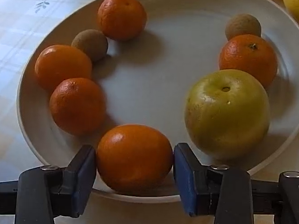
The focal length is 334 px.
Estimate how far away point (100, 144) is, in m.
0.143
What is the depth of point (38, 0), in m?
0.364
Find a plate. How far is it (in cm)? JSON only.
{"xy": [297, 49], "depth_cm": 20.0}
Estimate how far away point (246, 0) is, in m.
0.247
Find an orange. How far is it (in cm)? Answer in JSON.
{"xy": [135, 156], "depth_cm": 13.5}
